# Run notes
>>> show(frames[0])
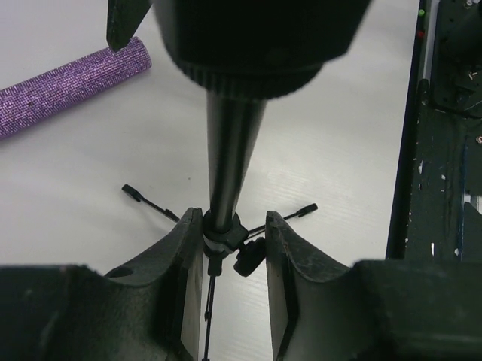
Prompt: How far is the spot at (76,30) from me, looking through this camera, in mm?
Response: 361 millimeters

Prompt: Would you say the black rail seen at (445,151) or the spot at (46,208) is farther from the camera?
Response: the black rail seen at (445,151)

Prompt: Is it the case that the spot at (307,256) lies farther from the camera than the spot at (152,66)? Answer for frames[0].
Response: no

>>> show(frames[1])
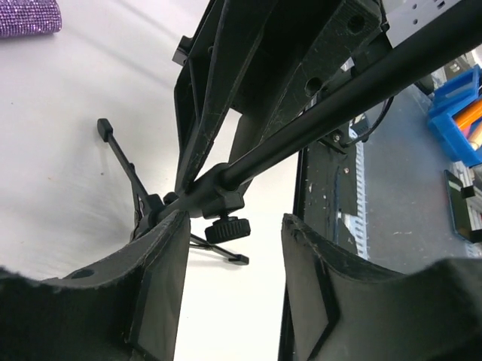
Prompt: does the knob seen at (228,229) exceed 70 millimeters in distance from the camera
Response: yes

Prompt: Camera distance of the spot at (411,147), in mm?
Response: 648 millimeters

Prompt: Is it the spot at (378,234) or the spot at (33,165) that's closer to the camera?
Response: the spot at (33,165)

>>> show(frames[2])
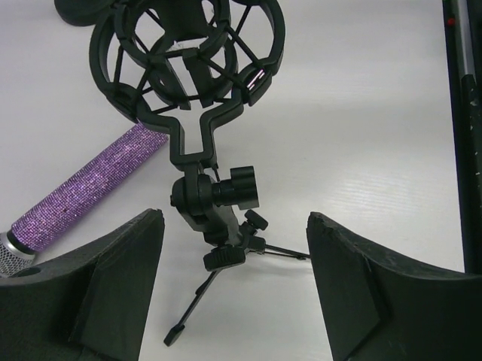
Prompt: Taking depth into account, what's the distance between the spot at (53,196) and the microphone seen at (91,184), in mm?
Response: 40 millimeters

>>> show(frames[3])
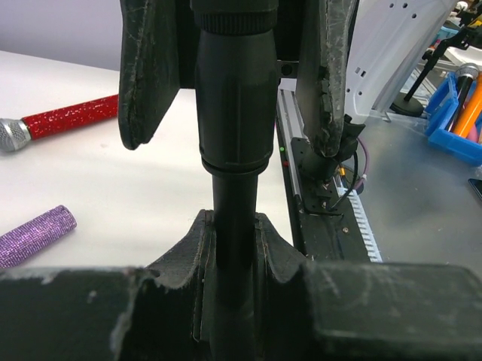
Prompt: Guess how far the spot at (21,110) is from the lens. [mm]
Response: 536 millimeters

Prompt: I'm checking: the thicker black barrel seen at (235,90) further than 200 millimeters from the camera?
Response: no

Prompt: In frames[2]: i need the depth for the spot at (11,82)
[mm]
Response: 417 millimeters

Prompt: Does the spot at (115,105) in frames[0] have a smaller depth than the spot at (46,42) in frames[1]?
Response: no

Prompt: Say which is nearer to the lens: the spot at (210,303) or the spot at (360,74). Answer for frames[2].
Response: the spot at (210,303)

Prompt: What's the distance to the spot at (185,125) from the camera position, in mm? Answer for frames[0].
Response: 334 millimeters

